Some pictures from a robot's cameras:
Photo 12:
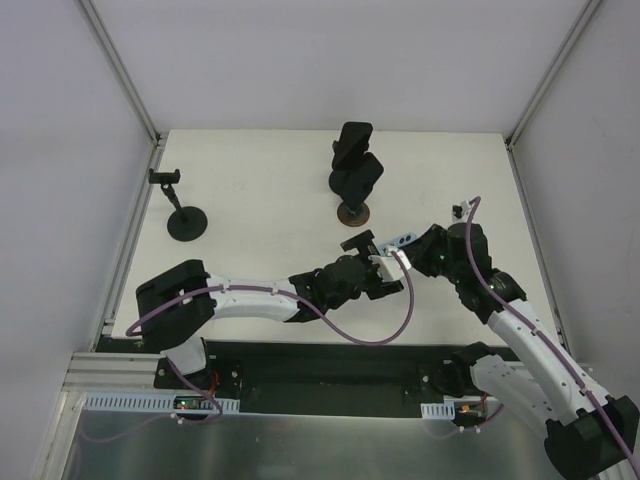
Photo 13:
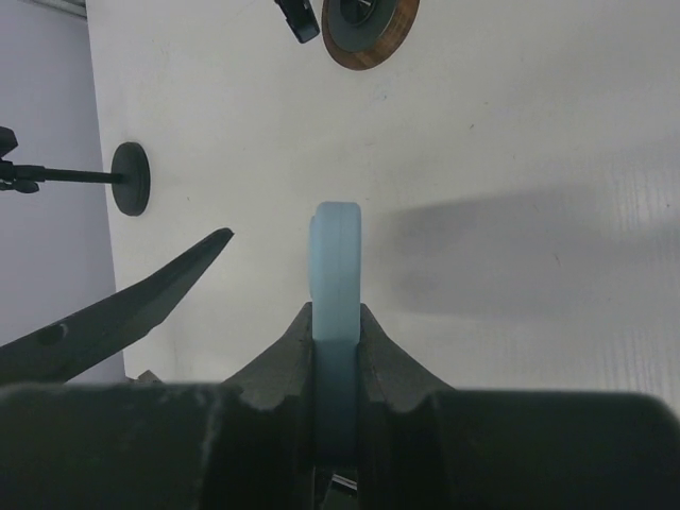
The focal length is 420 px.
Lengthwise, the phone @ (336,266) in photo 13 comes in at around 0.06 meters.
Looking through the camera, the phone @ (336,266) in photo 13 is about 0.10 meters away.
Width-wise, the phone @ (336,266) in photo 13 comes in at 0.01 meters.
